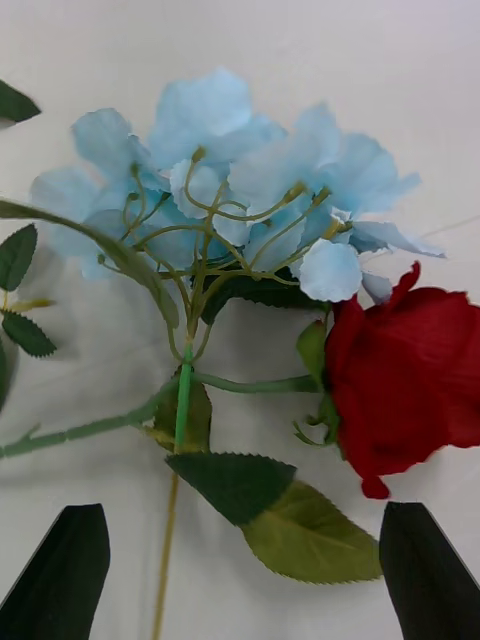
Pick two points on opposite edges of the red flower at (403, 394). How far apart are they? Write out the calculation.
True span ≈ 7.7 cm
Edge pixels: (403, 277), (403, 471)
Span in pixels = 471 − 277 = 194 px
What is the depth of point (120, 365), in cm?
22.1
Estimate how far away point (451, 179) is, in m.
0.24
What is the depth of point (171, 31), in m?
0.32
